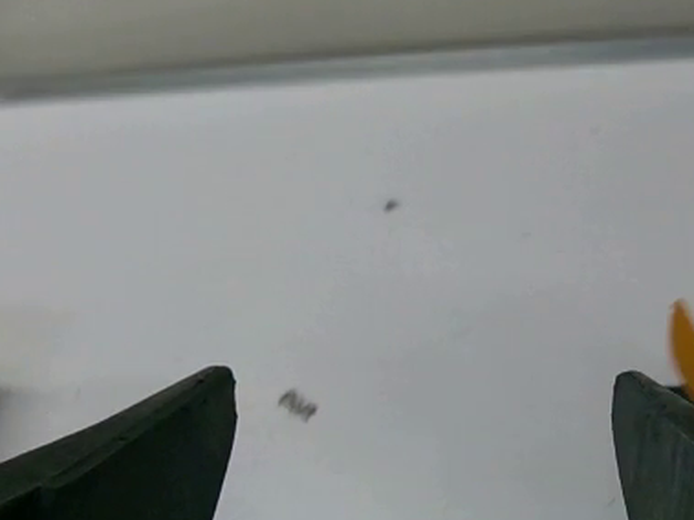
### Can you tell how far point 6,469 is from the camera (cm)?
9.7

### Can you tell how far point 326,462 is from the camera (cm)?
43.9

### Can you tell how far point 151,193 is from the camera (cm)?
65.3

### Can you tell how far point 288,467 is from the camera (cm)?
44.6

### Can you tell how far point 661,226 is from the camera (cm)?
45.5

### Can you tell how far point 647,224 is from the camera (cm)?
46.0

